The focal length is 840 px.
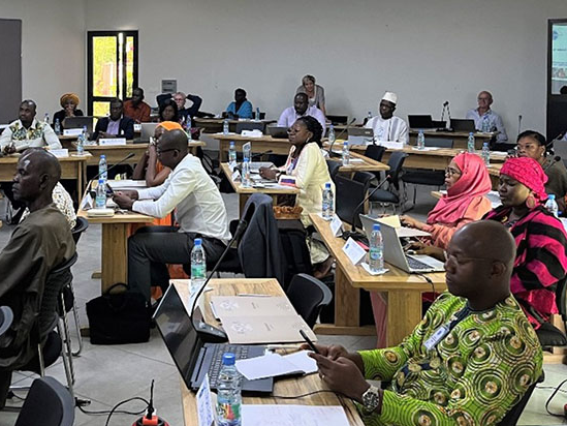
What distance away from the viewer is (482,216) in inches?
181

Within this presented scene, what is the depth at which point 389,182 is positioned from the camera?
891 centimetres

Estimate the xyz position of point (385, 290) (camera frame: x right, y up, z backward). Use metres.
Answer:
(0.44, -0.33, -3.61)

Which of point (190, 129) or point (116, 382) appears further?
point (190, 129)

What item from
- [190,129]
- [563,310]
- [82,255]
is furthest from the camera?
[190,129]

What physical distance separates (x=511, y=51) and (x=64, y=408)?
11.1 meters

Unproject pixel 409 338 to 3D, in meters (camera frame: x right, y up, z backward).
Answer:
(0.40, -0.40, -2.71)

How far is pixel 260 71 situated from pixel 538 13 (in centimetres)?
468

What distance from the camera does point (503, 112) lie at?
12120 millimetres

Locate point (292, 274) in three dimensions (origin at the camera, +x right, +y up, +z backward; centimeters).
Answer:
(6, -40, -557)

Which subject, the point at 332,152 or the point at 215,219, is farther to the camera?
the point at 332,152

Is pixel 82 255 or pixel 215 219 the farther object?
pixel 82 255

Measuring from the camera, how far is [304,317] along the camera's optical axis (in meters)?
3.21

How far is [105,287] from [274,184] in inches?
76.2

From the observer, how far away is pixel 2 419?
12.7 ft

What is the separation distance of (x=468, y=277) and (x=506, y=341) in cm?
21

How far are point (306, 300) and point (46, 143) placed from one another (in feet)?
21.2

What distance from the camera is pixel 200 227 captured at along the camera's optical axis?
17.6ft

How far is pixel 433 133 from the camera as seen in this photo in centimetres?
1129

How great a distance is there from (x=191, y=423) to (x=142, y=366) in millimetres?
2540

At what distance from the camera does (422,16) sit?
41.3 feet

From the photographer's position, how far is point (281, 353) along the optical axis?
265 cm

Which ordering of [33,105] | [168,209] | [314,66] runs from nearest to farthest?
[168,209] < [33,105] < [314,66]
